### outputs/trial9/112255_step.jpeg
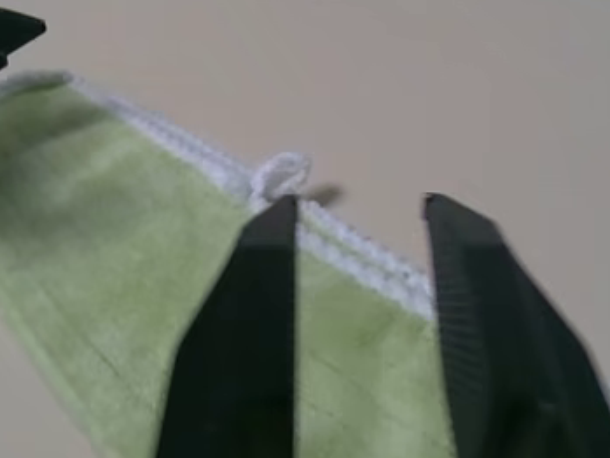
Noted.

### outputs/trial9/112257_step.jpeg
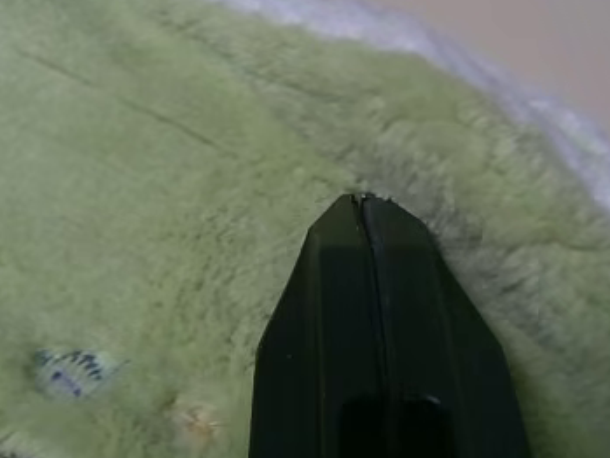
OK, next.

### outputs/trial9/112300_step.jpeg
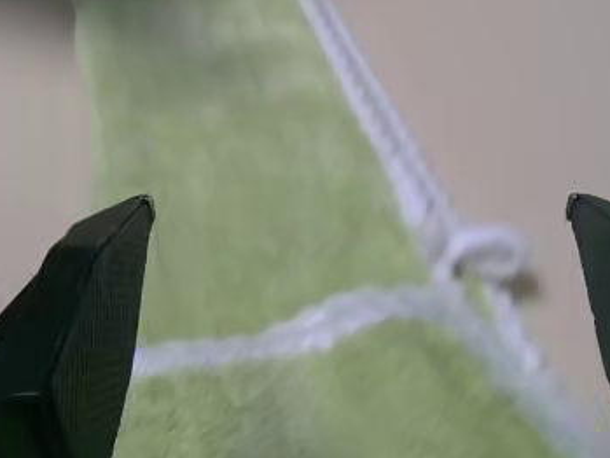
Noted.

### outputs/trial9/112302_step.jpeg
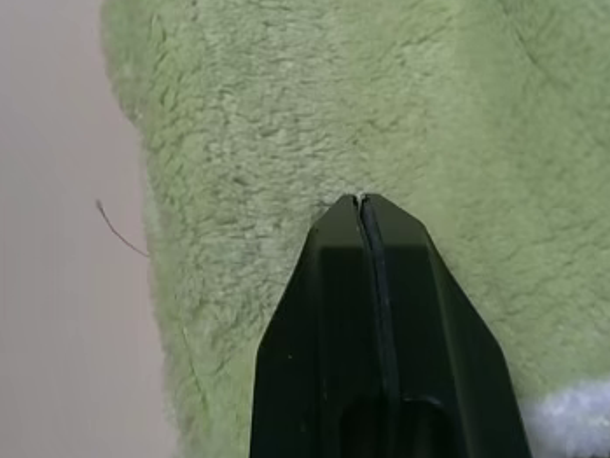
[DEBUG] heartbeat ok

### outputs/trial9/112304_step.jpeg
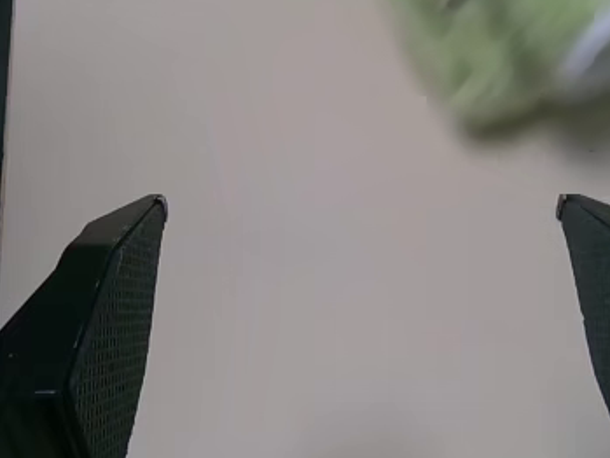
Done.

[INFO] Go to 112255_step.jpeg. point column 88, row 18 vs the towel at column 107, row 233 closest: the towel at column 107, row 233
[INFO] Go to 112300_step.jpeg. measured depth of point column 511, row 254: 19.9 cm
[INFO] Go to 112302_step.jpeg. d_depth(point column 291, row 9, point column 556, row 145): 2.6 cm
